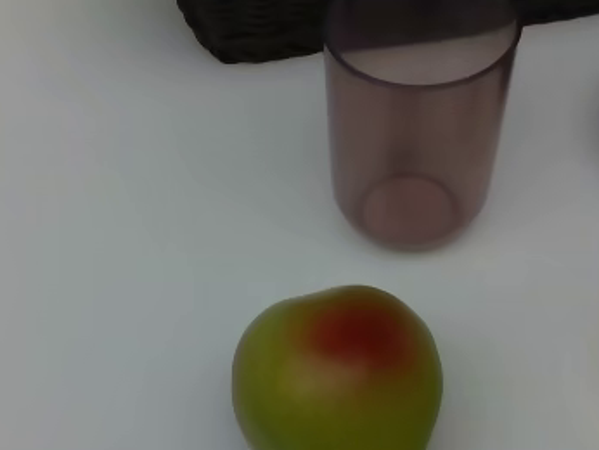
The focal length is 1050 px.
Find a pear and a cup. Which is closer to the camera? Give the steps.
Pear: at (338, 379), depth ≈ 33.5 cm
Cup: at (423, 33), depth ≈ 39.2 cm
Comparison: 33.5 < 39.2
Closer to the camera: pear
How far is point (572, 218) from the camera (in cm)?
44.3
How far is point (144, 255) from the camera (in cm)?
44.2
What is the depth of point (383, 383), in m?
0.335
